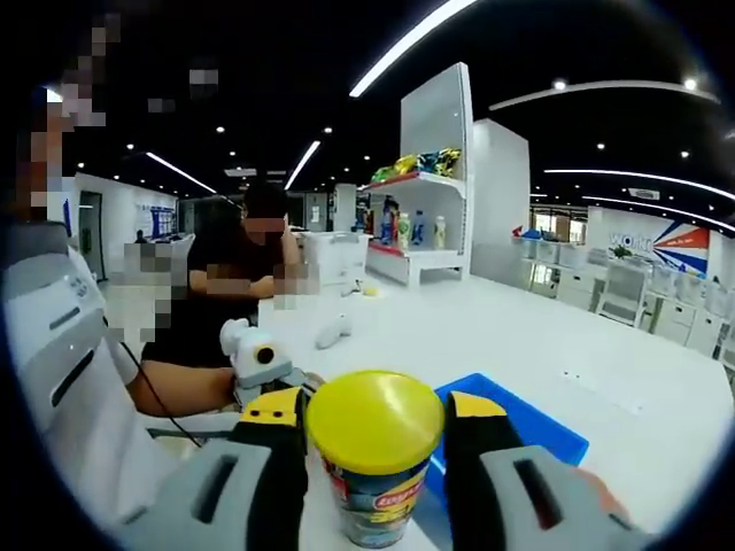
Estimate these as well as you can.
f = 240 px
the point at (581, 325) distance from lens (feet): 2.1
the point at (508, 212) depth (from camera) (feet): 8.9
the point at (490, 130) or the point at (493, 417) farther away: point at (490, 130)
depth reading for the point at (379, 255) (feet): 4.4
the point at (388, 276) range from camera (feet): 4.2
